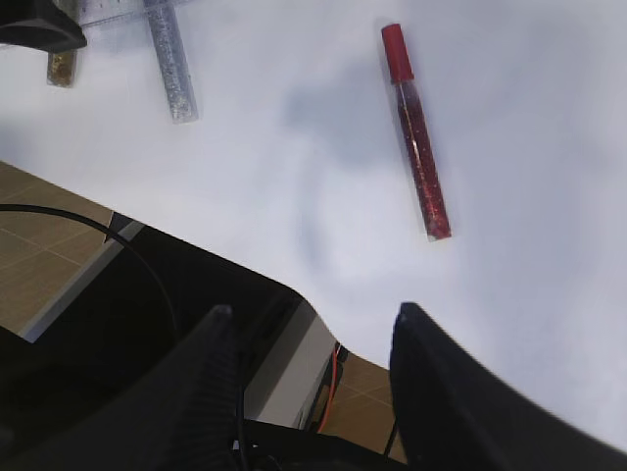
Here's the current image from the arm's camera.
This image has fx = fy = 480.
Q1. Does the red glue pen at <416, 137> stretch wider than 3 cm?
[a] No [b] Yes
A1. a

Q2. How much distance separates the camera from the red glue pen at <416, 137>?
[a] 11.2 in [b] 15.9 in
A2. a

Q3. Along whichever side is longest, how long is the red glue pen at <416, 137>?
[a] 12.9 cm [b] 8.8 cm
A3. a

